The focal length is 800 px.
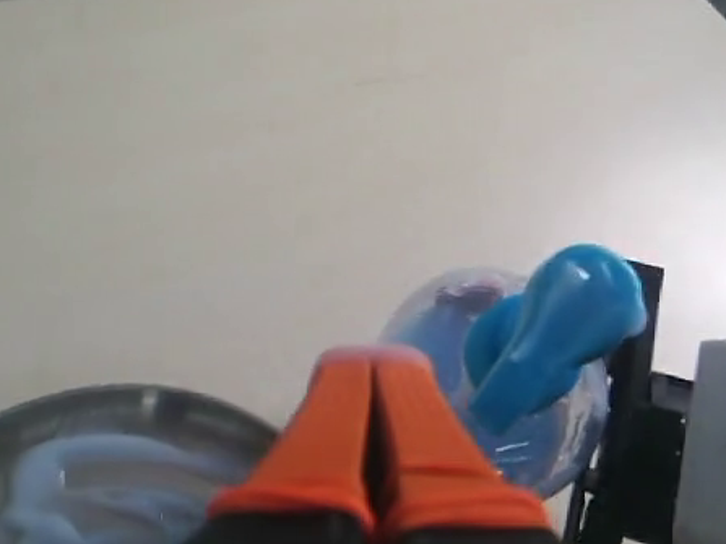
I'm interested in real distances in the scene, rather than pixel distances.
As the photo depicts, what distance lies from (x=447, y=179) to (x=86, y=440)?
0.31m

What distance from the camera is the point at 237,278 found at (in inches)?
19.06

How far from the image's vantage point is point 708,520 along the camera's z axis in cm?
25.5

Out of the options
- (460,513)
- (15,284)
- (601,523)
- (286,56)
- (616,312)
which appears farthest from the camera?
(286,56)

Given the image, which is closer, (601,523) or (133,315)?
(601,523)

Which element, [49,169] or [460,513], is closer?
[460,513]

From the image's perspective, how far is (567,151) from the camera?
0.65m

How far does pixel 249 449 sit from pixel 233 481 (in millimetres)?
18

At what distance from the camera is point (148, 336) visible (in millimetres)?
448

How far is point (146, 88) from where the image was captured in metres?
0.54

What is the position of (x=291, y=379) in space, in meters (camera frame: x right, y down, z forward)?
(-0.041, 0.061, 0.463)

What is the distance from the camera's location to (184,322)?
459 millimetres

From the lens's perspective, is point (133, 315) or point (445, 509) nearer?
point (445, 509)

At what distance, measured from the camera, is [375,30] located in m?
0.65

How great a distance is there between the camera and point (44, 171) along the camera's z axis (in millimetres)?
478

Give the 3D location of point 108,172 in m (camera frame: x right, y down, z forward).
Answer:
(-0.157, -0.061, 0.492)

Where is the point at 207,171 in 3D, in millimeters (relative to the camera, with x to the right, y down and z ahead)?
(-101, -65, 517)

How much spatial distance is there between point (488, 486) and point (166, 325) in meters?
0.39

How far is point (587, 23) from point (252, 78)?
1.188 ft

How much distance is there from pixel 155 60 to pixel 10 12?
0.10 metres

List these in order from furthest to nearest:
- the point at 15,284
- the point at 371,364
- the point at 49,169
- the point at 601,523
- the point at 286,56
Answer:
the point at 286,56, the point at 49,169, the point at 15,284, the point at 601,523, the point at 371,364

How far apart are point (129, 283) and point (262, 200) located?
105mm

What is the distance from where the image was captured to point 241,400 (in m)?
0.45
